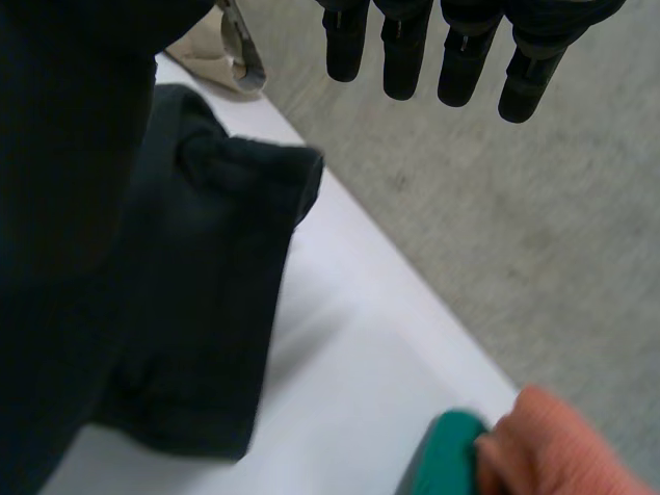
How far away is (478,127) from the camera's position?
0.55 metres

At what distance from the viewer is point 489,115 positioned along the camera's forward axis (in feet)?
1.76

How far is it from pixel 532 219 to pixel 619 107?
0.525ft

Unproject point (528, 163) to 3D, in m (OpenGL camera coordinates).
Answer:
(0.258, 0.109, -0.530)

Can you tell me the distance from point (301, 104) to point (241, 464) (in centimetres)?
55.0

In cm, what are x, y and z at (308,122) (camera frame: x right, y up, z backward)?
(-3.5, 20.1, -65.6)

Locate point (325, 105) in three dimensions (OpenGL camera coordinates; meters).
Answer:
(-0.007, 0.221, -0.636)

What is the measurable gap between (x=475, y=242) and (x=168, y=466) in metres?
0.49

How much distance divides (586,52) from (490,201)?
0.20 metres

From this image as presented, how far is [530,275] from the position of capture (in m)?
0.56

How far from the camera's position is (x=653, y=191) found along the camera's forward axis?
481 millimetres

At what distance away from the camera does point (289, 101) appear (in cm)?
66.2

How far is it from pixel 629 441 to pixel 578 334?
0.16 metres

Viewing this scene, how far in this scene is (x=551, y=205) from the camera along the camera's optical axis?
20.88 inches

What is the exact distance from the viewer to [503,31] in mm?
503

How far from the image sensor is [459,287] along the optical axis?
60.9 centimetres

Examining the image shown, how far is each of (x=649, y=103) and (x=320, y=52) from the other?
1.412ft

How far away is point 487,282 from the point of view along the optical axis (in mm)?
589
